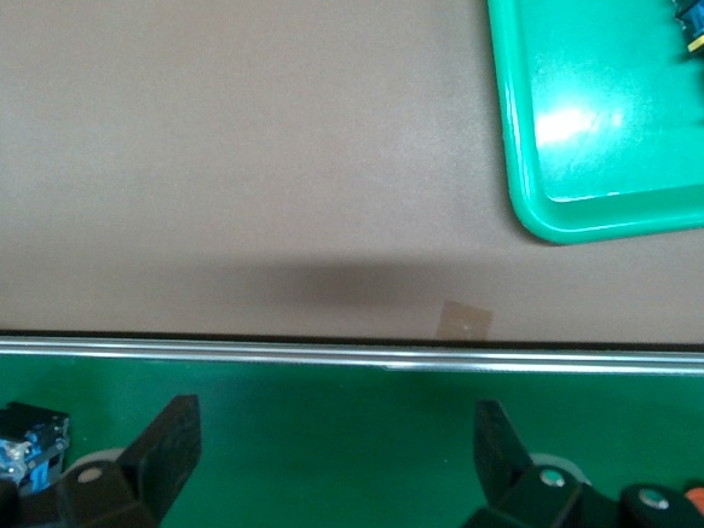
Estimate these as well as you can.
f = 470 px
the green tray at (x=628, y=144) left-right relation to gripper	right
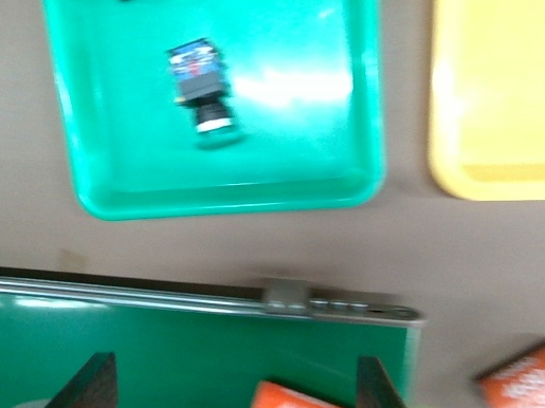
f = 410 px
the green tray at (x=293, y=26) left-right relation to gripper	right
